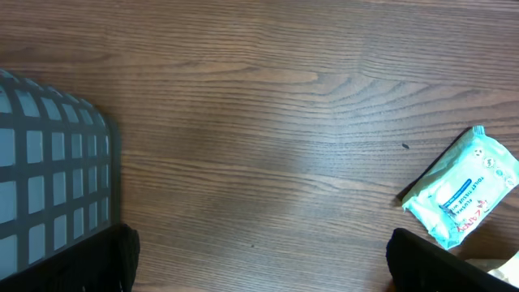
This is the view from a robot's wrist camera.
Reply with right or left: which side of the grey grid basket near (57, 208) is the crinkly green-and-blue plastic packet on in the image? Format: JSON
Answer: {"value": "right"}
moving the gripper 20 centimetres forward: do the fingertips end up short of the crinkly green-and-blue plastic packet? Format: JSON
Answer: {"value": false}
